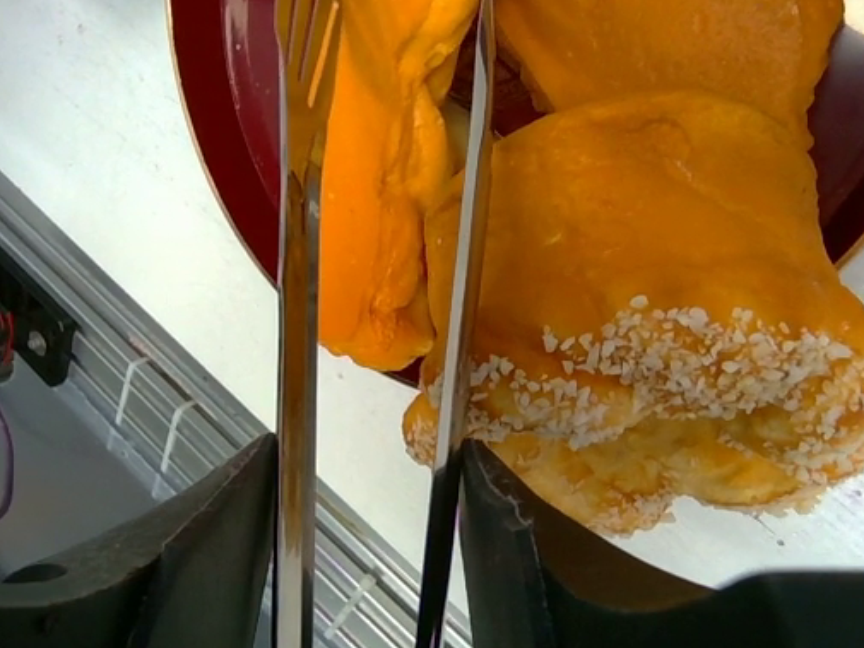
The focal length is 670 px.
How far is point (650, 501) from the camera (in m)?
0.199
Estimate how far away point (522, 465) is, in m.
0.178
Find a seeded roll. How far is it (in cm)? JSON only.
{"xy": [673, 341], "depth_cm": 13.3}
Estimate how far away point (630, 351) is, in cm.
14.1
